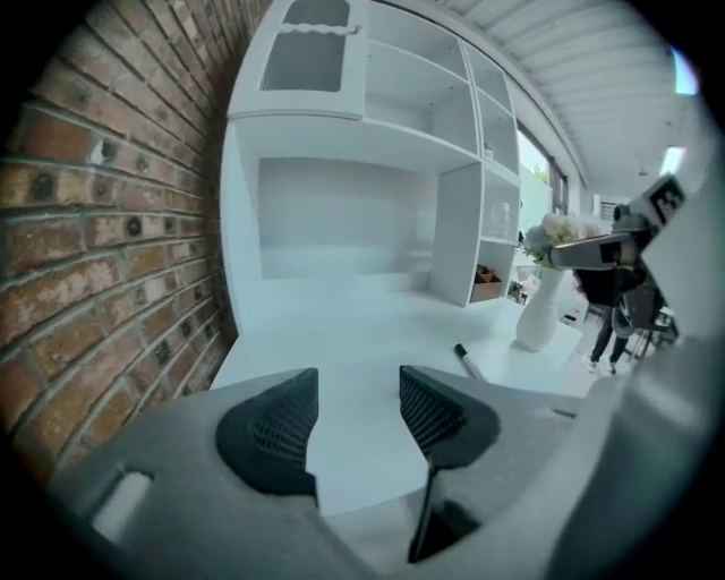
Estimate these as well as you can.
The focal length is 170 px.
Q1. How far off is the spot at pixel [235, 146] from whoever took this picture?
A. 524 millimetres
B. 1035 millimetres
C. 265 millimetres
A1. C.

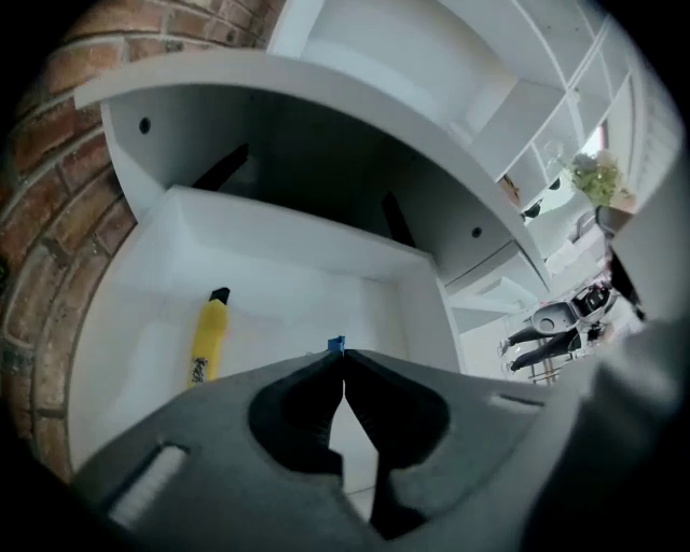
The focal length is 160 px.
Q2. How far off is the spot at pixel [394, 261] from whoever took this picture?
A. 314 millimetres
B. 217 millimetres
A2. B.

